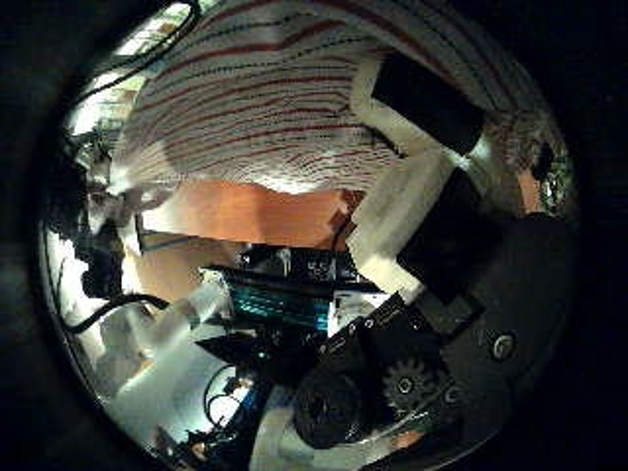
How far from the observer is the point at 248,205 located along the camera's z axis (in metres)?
0.286

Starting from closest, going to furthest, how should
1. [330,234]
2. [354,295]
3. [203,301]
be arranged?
[330,234]
[354,295]
[203,301]

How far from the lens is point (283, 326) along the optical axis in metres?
0.398

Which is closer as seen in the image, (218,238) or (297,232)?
(297,232)

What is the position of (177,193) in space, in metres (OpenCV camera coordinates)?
(-0.406, -0.119, 0.351)

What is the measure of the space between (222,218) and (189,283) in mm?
2076

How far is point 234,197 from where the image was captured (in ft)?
0.957

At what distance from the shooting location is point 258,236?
0.294m

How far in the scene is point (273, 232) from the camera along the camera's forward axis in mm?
282

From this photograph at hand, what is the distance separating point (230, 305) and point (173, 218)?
35.0 centimetres

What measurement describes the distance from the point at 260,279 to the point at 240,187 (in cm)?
25.0

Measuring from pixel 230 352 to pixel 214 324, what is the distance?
4.82 inches

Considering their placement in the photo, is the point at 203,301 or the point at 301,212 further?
the point at 203,301

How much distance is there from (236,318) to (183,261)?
1.728 m

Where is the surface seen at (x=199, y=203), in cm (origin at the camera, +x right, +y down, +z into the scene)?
(-28.7, -7.5, 32.7)

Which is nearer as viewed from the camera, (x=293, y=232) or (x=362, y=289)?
(x=293, y=232)

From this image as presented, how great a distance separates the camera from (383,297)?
29.2 cm

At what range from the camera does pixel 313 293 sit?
34.8cm

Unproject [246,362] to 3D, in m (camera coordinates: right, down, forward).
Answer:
(-0.169, 0.350, 0.294)

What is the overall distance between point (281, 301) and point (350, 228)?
0.279 m

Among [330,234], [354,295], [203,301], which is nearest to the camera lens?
[330,234]

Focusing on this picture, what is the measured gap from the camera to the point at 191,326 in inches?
11.51

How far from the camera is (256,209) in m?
0.283
